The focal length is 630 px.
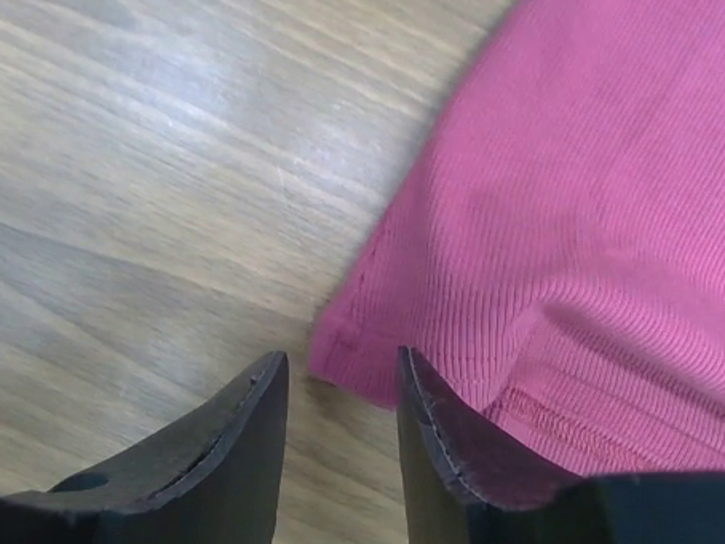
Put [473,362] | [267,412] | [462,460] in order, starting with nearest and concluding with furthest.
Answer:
[462,460] → [267,412] → [473,362]

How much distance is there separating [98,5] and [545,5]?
0.124 meters

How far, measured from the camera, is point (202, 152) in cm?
17.4

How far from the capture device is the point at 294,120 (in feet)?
0.576

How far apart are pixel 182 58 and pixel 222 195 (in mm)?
39

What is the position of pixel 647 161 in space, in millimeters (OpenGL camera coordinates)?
(82, 32, -182)

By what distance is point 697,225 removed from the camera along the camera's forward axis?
0.183 meters

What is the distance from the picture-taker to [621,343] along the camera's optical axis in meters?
0.172

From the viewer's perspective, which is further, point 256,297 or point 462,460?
point 256,297

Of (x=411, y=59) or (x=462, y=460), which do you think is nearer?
(x=462, y=460)

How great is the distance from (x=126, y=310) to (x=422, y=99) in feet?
0.331

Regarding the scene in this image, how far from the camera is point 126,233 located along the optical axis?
0.571ft

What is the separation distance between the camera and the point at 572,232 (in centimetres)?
17.8

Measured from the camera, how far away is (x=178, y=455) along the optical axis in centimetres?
8.4

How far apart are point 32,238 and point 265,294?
0.066m

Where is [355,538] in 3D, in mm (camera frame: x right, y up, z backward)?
(-2, -77, -180)

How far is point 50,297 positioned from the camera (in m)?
0.173

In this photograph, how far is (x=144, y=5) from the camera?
17.2 centimetres

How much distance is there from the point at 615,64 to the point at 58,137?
0.516 feet

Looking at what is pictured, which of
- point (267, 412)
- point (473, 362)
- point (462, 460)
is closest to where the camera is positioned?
point (462, 460)

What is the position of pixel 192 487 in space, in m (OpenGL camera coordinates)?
(-0.019, -0.024, -0.071)

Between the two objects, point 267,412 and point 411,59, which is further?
point 411,59

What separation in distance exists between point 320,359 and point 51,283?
77mm
